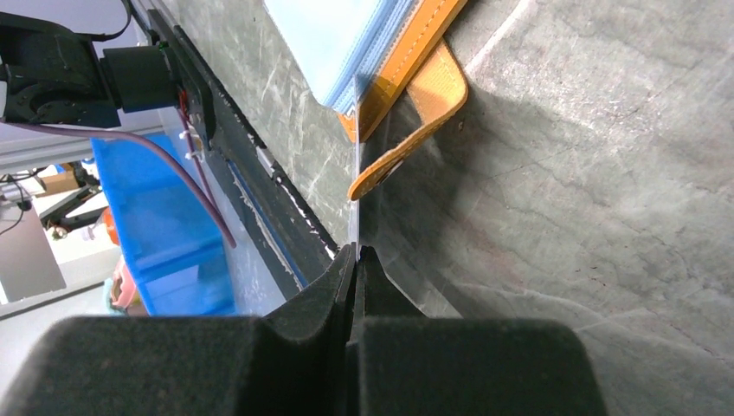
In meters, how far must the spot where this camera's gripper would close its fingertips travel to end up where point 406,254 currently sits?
0.02

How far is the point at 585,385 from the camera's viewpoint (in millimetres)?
30

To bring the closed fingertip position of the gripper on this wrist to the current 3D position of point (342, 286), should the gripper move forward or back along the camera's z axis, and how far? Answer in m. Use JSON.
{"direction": "back", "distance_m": 0.051}

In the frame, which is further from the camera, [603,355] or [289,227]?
[289,227]

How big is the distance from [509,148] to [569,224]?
2.4 centimetres

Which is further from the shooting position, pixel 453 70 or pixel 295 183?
pixel 295 183

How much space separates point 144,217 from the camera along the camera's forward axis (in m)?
0.50

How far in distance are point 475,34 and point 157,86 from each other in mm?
378

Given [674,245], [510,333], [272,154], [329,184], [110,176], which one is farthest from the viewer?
[110,176]

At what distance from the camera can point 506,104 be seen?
9.6 centimetres

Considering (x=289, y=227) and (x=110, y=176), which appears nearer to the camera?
(x=289, y=227)

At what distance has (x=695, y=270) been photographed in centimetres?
7.2

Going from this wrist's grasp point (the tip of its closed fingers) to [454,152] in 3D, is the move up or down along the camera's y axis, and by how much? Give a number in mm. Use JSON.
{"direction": "up", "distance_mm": 35}

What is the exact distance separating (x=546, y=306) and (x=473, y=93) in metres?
0.06

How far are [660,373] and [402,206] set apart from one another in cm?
9.1

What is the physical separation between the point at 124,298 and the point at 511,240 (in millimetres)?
3083

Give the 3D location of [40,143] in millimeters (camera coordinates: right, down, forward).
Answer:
(-541, -102, 602)

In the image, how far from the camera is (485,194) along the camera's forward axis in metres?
0.11

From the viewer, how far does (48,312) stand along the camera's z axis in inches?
98.63

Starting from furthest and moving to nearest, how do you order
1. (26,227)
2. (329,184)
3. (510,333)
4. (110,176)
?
(26,227), (110,176), (329,184), (510,333)

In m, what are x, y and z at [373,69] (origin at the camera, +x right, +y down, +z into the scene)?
(0.000, -0.045, 0.125)

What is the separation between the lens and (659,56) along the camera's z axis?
6.7cm

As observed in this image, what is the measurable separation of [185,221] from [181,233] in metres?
0.02

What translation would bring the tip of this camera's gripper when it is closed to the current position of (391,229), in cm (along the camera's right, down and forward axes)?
(1.3, -0.9, 0.9)

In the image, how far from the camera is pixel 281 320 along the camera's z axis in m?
0.08

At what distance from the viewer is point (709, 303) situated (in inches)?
2.84

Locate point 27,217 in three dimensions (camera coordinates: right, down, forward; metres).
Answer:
(-0.795, 0.027, 0.852)
